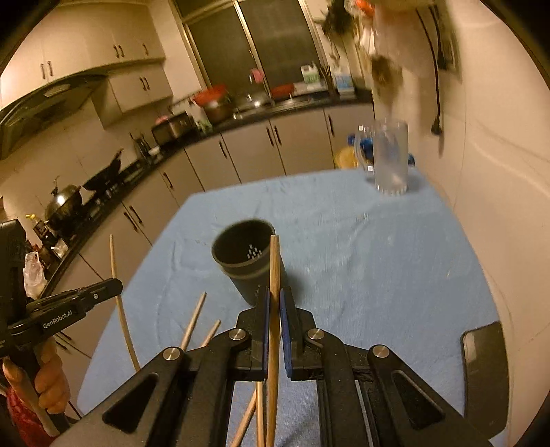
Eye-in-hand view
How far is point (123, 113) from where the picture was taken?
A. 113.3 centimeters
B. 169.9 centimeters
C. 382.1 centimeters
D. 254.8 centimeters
A.

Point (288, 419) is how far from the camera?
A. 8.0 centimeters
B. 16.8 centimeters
B.

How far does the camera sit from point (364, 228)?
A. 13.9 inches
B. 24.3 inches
A.

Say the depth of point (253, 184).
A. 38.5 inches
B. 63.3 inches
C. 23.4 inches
C.

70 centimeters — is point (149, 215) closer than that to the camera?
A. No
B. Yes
A.

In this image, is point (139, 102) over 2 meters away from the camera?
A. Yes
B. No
B.

